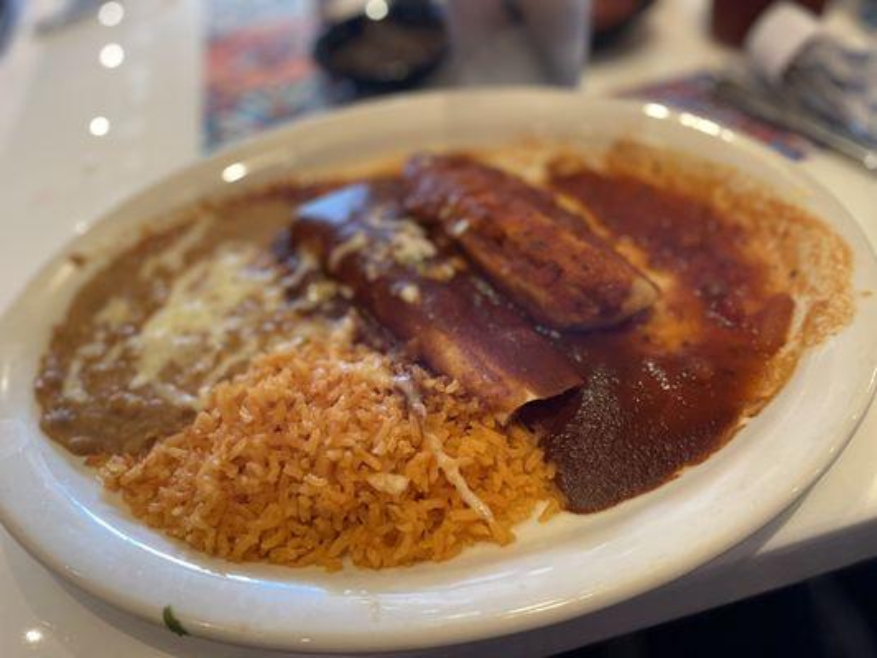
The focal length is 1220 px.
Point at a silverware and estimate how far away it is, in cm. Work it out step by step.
Position in the image: (793, 120)
Opposite edges: (716, 83), (876, 162)
Apparent size = sqrt((876 - 716)**2 + (162 - 83)**2) = 178 px
Physical size ~ 11.0 cm
Distance from the camera = focal length * physical size / apparent size = 1220 * 11.0 / 178 = 75.4 cm
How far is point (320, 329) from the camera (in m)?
0.656
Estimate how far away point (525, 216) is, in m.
0.662
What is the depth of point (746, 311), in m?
0.626
